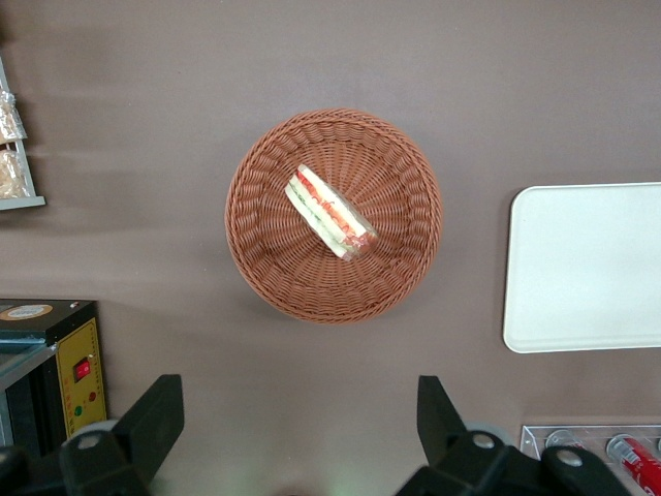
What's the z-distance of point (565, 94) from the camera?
About 567 millimeters
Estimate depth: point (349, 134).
About 545 millimeters
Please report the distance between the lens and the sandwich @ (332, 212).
About 493 millimeters
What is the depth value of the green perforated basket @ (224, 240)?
Can't see any green perforated basket
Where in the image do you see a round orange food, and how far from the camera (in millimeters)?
No round orange food in view
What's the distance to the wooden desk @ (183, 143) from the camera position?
Not visible
